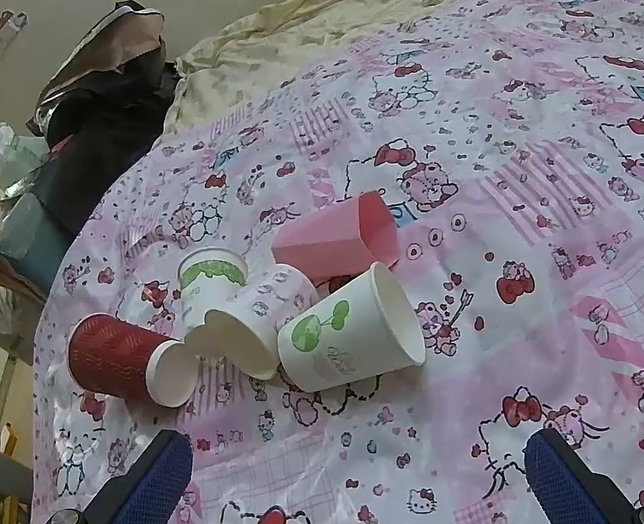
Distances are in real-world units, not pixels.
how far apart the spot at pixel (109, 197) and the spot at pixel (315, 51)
I'd say 569 mm.
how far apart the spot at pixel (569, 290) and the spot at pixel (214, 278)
I'd say 283 mm.
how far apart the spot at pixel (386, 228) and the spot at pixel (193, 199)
I'd say 368 mm.
